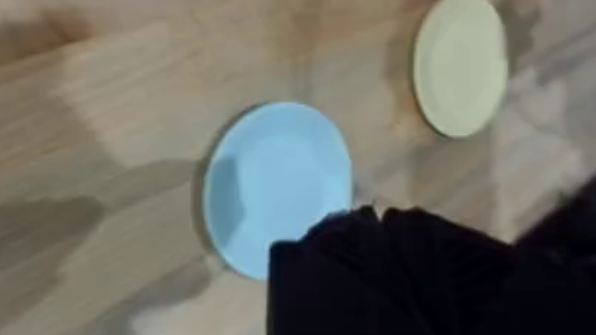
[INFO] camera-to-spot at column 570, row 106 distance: 56 centimetres
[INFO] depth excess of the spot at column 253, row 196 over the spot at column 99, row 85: 6 centimetres
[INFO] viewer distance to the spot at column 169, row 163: 30 centimetres
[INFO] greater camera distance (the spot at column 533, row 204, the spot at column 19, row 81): the spot at column 533, row 204
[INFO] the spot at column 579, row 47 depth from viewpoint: 56 centimetres
